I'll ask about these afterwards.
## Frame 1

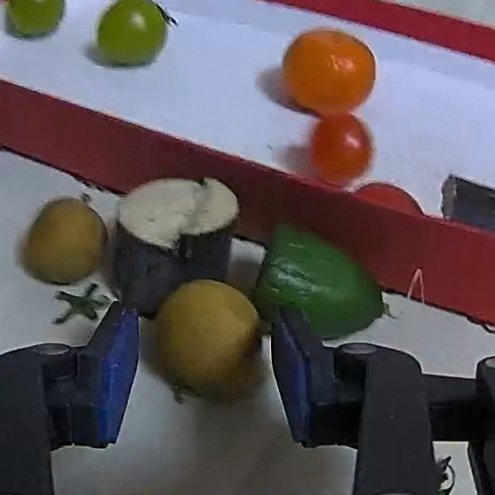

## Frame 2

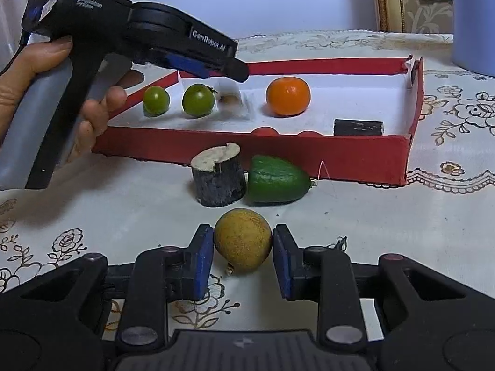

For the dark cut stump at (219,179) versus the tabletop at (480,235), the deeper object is the dark cut stump.
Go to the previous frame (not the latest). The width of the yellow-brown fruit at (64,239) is 0.025 m.
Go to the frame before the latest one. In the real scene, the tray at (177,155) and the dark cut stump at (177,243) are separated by 0.043 m, point to point.
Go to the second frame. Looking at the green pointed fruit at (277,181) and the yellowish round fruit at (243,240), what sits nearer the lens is the yellowish round fruit.
